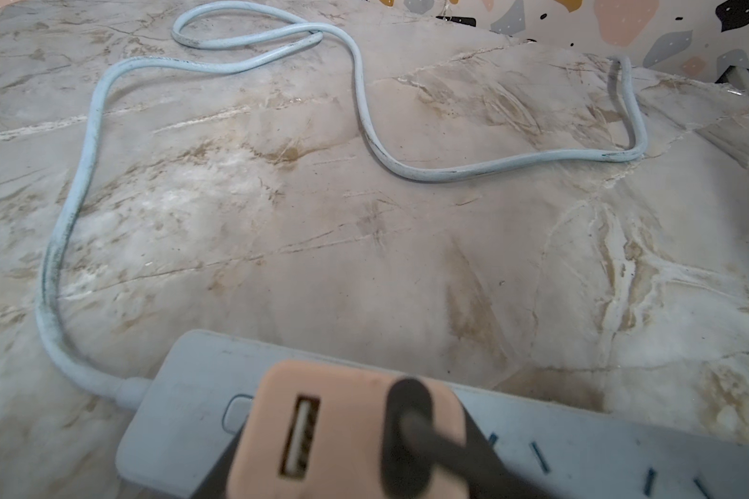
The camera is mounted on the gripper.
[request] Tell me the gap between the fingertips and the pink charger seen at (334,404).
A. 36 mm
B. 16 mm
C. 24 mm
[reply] A
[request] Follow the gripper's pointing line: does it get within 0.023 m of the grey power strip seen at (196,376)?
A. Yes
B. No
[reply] B
